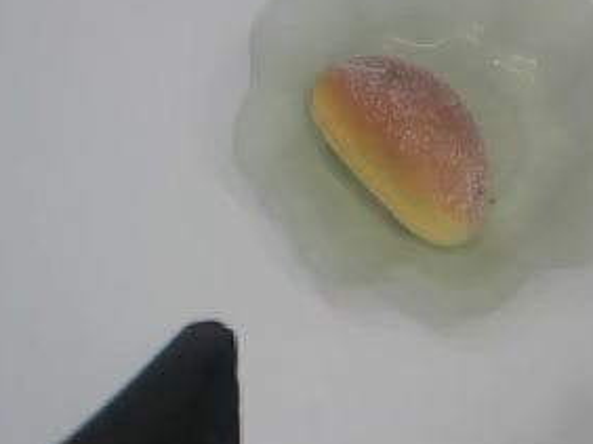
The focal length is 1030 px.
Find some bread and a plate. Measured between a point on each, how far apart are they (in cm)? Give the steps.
Bread: pixel (396, 123), depth: about 51.2 cm
Plate: pixel (480, 7), depth: about 59.0 cm
Gap in the image plane: about 8.1 cm
Depth gap = 59.0 - 51.2 = 7.8 cm
Straight-line distance = sqrt(gap in the image plane^2 + depth gap^2) = sqrt(8.1^2 + 7.8^2) = 11.2 cm
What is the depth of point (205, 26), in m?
0.61
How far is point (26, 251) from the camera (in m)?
0.55
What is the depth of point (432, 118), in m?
0.51
